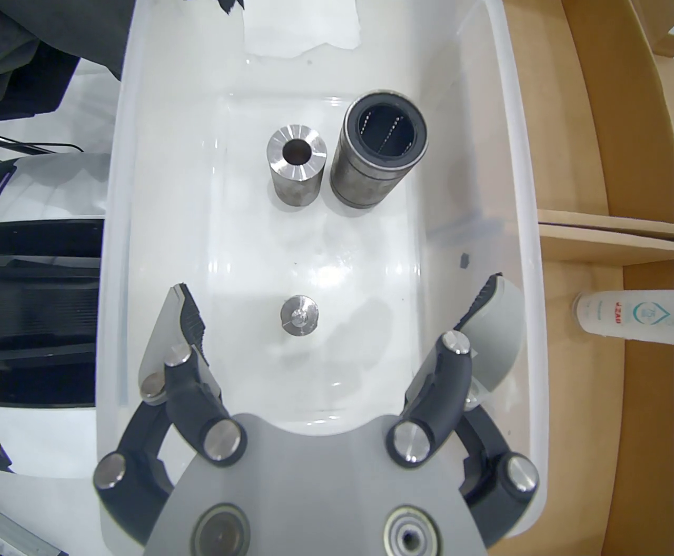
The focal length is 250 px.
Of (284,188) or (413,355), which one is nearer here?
(284,188)

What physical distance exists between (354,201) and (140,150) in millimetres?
136

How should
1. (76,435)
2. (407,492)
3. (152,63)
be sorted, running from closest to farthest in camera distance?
(407,492) → (152,63) → (76,435)

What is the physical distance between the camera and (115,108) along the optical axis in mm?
744

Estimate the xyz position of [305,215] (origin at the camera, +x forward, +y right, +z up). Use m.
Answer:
(0.207, -0.021, 0.042)

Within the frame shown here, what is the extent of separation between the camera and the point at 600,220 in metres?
0.157

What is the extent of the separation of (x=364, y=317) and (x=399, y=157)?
0.398 feet

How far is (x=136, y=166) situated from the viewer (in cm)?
10.4

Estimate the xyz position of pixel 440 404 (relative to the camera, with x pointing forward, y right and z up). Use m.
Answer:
(0.068, 0.031, -0.038)

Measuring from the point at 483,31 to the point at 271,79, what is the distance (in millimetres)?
151

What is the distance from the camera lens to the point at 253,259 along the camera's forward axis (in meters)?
0.199

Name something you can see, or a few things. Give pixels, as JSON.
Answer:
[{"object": "clear tray", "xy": [117, 210]}]

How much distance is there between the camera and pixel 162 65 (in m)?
0.129

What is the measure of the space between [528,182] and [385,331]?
0.138 metres

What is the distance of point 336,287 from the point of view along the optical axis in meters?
0.204

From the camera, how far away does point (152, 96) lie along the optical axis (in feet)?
0.389

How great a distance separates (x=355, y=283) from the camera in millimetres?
206

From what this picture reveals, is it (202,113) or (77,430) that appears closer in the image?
(202,113)
